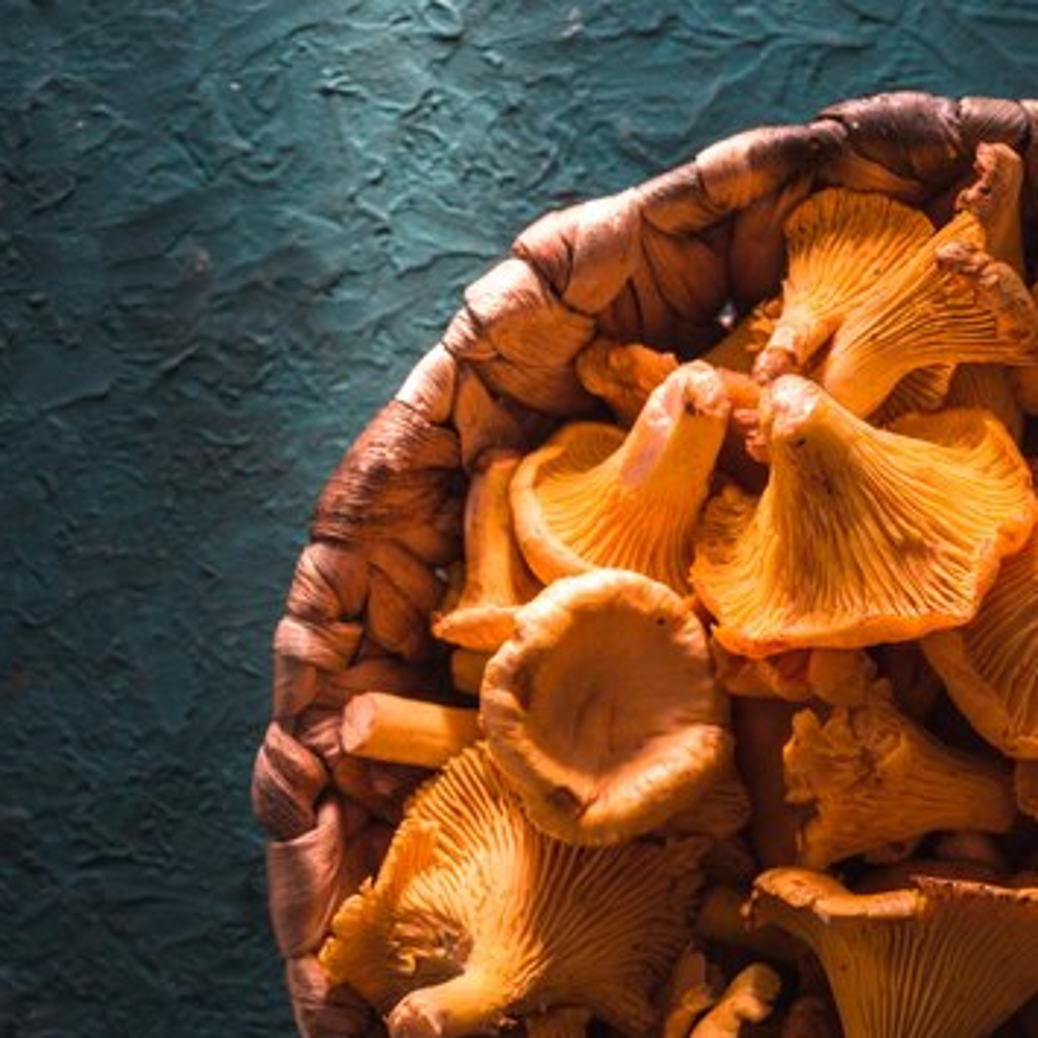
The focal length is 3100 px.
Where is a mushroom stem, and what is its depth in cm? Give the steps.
Pixel: (404, 729)
Edge pixels: (343, 723), (475, 735)
Span in pixels = sqrt((475 - 343)**2 + (735 - 723)**2) = 133 px
Physical span ~ 2.0 cm
Depth = focal length * physical span / span in pixels = 3100 * 2.0 / 133 = 46.6 cm
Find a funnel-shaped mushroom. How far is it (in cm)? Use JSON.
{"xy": [937, 969], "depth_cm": 42.1}
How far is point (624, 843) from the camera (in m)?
0.449
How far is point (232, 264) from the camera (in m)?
0.556
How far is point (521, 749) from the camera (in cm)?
43.8
